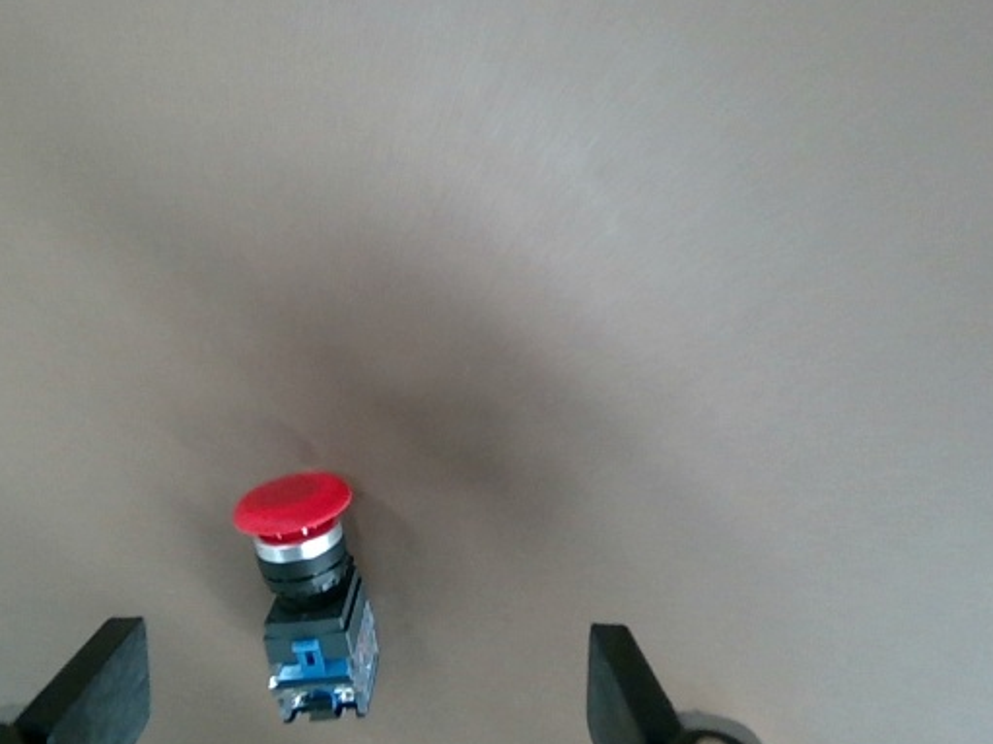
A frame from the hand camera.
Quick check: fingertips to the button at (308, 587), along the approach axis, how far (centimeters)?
7.1
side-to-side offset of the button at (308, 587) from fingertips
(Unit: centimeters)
left by 2.5
